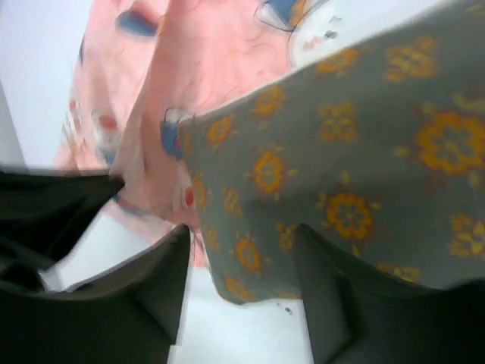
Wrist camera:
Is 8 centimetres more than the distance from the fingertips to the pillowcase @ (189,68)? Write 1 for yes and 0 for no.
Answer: 0
